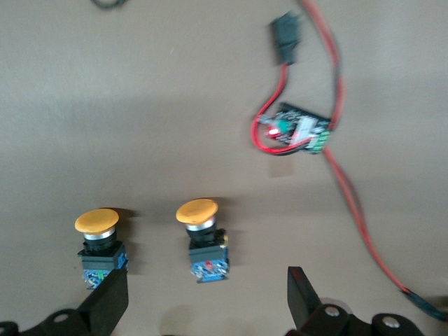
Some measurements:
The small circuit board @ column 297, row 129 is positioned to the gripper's right.
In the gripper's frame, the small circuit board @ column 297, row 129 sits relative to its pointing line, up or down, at 92 millimetres up.
